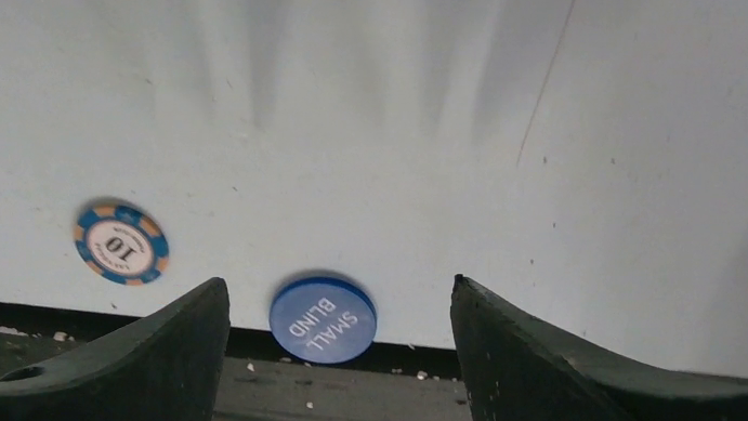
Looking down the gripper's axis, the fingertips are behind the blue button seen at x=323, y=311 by 23 mm.
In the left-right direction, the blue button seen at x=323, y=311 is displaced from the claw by 8 mm left.
